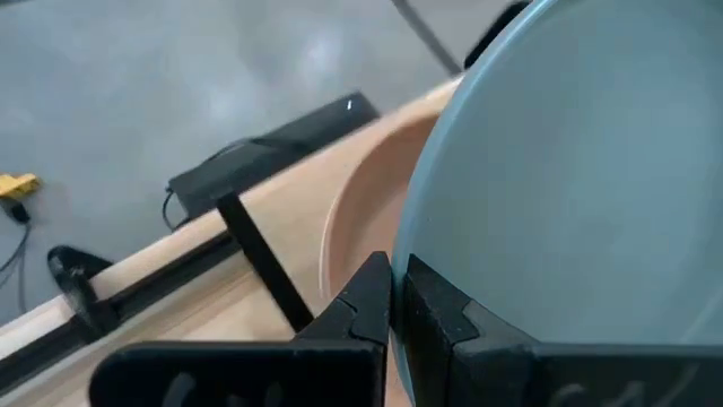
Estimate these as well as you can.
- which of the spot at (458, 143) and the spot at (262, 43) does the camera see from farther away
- The spot at (262, 43)
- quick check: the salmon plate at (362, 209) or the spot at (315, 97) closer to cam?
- The salmon plate at (362, 209)
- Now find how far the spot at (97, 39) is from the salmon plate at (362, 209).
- 1519 mm
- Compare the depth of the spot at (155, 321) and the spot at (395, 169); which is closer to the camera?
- The spot at (395, 169)
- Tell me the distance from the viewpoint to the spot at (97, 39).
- 1251 mm
